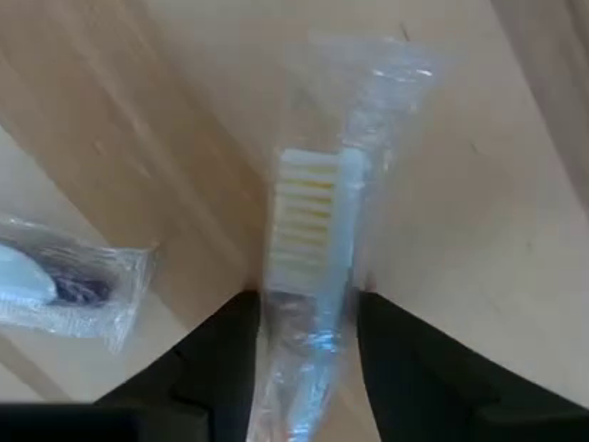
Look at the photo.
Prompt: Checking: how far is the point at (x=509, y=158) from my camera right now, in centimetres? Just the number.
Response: 9.5

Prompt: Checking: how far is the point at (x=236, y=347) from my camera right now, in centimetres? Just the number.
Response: 7.6

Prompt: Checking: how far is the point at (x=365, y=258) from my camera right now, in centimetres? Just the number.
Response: 10.1

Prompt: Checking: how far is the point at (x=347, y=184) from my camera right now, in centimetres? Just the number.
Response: 9.3

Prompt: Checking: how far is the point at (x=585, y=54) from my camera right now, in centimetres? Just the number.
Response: 8.9

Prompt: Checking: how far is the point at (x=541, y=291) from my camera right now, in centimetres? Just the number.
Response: 10.9

